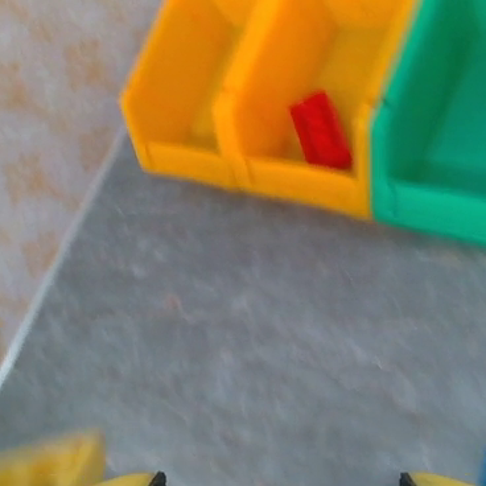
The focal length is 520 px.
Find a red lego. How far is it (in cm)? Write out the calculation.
Position in the image: (320, 131)
Edge pixels: (299, 141), (341, 127)
Span in pixels = √((341 - 299)² + (141 - 127)²) = 44 px
True span ≈ 3.4 cm
Depth = focal length · true span / span in pixels = 520 · 3.4 / 44 = 40.2 cm
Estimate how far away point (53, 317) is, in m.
0.537
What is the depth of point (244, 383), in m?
0.401
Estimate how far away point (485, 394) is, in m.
0.314
